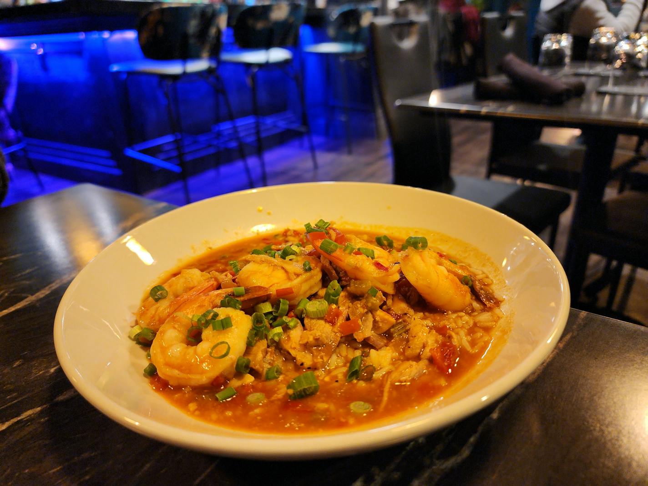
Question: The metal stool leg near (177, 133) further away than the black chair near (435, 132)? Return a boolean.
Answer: true

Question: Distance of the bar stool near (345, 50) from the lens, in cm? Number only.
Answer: 381.3

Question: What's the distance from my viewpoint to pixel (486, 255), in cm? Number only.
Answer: 118.3

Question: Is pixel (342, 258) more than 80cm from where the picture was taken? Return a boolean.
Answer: true

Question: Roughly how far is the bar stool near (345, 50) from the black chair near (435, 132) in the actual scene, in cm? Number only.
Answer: 177.9

